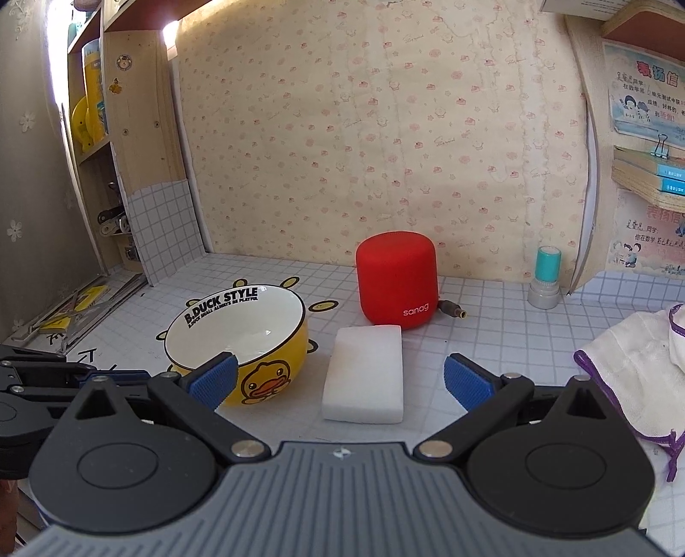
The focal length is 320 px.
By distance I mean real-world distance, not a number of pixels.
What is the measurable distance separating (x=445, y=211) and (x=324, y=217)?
0.547ft

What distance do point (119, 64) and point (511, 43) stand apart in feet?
1.793

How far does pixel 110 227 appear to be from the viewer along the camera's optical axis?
0.433 m

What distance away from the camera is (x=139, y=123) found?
1.296 feet

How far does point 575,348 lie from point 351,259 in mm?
310

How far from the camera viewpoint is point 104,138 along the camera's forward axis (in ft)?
1.219

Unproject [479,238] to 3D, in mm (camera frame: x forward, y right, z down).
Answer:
(354, 161, -49)

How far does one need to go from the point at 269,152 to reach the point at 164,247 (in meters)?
0.247

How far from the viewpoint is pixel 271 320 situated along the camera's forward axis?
10.90 inches

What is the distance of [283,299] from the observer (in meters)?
0.270

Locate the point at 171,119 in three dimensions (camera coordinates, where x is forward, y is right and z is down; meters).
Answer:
(0.450, -0.300, -0.279)

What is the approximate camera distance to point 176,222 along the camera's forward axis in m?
0.501

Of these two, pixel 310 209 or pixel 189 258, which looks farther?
pixel 189 258

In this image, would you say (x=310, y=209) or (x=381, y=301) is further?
(x=310, y=209)

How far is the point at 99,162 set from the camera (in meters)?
0.489

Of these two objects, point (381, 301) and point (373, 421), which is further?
point (381, 301)

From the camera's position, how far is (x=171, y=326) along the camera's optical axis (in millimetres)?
215

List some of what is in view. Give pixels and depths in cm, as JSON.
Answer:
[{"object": "sponge", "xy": [364, 373], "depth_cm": 23.5}, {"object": "worktop", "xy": [492, 334], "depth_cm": 28.0}, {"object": "bowl", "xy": [240, 339], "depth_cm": 27.5}, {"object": "speaker", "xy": [398, 279], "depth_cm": 27.7}]
